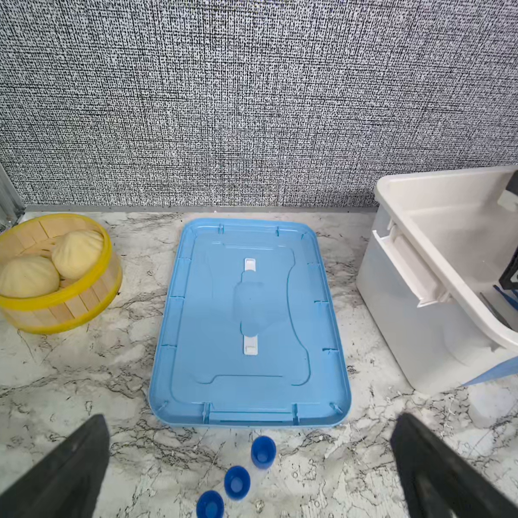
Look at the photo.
### the blue lid near (250, 365) how wide
0.249 meters

### At what distance from the camera does the blue cap near (264, 450) appear?
0.185 meters

### In this picture, how far from the camera is the blue lid near (250, 365)?
0.377 meters

